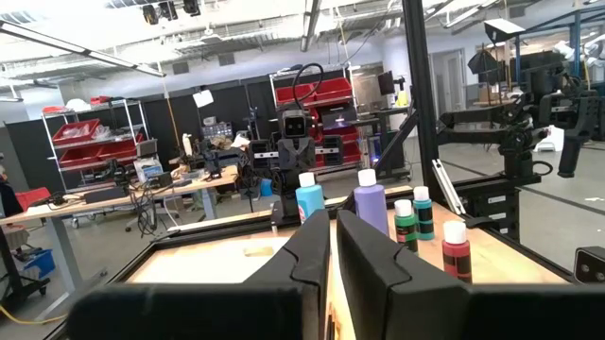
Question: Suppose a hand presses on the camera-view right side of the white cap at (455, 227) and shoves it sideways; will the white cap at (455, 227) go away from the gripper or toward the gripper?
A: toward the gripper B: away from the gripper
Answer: A

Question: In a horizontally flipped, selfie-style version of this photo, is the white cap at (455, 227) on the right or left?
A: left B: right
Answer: A

